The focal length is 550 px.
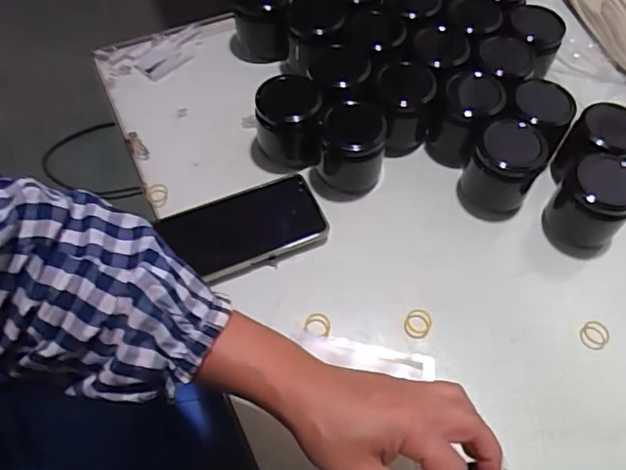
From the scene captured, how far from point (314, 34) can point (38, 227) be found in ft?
1.26

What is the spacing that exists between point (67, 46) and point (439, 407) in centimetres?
179.1

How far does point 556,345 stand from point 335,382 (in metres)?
0.25

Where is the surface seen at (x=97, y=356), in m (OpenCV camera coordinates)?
(-0.127, 0.072, 0.325)

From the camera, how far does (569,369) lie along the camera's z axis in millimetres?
466

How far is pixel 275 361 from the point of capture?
335 mm

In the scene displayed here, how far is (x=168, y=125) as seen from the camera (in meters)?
0.61

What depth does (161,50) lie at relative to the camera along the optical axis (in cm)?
67.3

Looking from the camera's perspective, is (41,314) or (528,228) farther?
(528,228)

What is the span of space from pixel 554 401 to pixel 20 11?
1958 millimetres

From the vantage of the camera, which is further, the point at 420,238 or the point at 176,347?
the point at 420,238

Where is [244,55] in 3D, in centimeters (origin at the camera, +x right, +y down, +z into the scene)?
(-8.1, -21.4, 66.5)

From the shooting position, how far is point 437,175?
1.890 ft

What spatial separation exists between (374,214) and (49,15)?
5.545 feet

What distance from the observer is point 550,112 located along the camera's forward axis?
52.5 cm

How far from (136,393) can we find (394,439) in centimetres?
15.5

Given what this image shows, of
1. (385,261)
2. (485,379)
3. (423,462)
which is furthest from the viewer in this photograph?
(385,261)

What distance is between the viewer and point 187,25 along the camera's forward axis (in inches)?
27.33

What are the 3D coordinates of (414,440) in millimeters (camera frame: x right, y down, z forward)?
(57, 115, 301)

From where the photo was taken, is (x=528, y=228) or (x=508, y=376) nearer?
(x=508, y=376)

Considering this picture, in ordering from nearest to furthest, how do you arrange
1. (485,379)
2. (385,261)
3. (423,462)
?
(423,462), (485,379), (385,261)

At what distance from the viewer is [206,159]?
590 millimetres

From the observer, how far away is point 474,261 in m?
0.53
